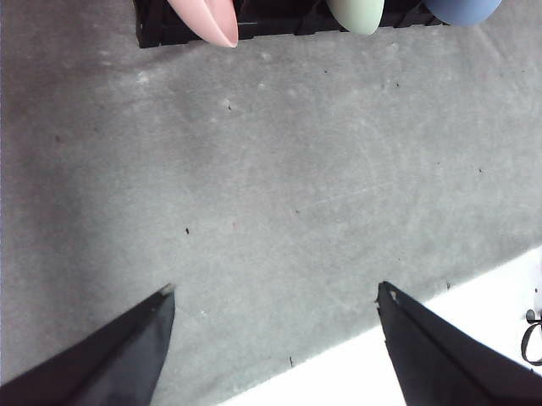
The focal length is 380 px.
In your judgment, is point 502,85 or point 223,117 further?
point 502,85

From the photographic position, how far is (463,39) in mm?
511

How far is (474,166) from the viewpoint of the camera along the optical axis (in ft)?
1.639

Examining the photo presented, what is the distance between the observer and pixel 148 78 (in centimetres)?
33.4

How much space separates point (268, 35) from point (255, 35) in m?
0.017

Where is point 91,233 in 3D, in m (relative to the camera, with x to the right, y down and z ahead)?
(-0.147, 0.024, 0.305)

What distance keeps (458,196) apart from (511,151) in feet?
0.417

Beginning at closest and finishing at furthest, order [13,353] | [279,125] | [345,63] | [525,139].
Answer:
1. [13,353]
2. [279,125]
3. [345,63]
4. [525,139]

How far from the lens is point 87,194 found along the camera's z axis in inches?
12.06

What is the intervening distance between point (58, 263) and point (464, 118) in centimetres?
48.2

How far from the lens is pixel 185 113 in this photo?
0.345 m

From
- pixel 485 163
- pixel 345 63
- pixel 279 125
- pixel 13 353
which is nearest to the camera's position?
pixel 13 353

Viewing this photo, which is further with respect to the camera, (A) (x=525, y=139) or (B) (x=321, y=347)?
(A) (x=525, y=139)

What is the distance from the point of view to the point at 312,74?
404mm

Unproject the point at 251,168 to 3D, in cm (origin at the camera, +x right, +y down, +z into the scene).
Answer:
(-2.5, -3.3, 36.8)

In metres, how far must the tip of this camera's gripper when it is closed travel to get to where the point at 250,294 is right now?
0.242

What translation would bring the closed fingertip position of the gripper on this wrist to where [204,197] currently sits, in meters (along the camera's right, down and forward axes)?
(-0.067, -0.035, 0.223)

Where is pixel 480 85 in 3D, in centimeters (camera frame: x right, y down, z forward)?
(27.2, -15.9, 51.8)

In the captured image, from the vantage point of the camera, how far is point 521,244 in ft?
1.727

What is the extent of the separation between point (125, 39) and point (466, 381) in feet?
1.151

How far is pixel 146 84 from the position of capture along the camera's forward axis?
33.3cm

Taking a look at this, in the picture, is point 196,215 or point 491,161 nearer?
point 196,215

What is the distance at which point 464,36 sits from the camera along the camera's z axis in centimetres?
51.2

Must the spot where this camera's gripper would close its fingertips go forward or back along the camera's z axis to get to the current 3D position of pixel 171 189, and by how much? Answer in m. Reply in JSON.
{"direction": "forward", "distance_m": 0.211}

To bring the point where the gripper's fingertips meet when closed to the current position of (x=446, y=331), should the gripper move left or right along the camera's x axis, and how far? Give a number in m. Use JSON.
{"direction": "right", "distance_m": 0.038}

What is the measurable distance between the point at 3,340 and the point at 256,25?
33.0 cm

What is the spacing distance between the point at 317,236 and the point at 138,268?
0.568 feet
